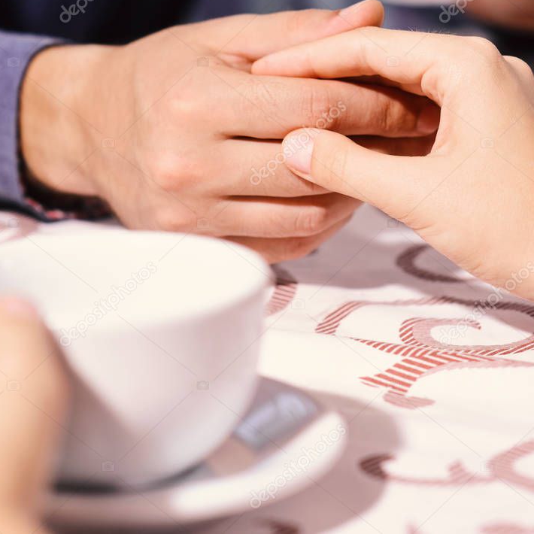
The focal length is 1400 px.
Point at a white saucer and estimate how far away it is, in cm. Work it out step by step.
Position in the image: (229, 473)
Edge pixels: (53, 524), (344, 423)
Size in the image = √((344 - 53)² + (524 - 423)²) = 308 px
True size ≈ 9.5 cm
Depth = focal length · true size / size in the image = 1400 · 9.5 / 308 = 43.2 cm
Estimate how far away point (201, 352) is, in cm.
41.7
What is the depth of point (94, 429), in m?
0.417
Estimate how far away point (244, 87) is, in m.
0.584
